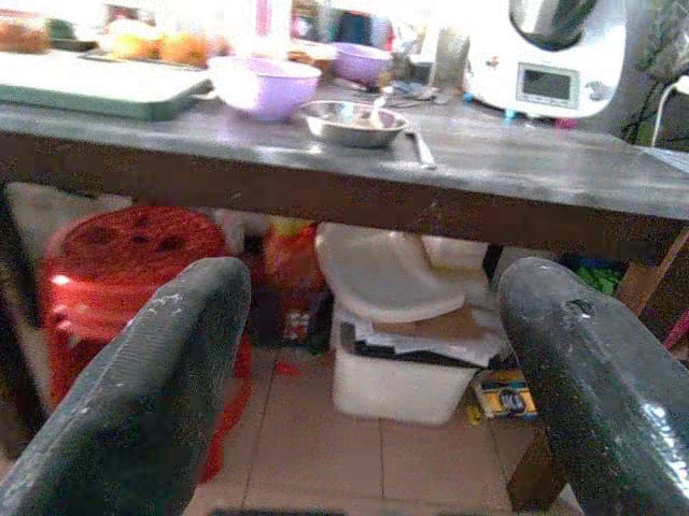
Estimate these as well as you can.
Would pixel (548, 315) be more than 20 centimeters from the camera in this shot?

No

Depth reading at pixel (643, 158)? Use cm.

67.1

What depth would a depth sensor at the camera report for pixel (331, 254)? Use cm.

107.4

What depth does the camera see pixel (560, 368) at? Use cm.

7.3

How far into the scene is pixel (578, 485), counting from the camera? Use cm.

6.9

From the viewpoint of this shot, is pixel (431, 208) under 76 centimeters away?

Yes

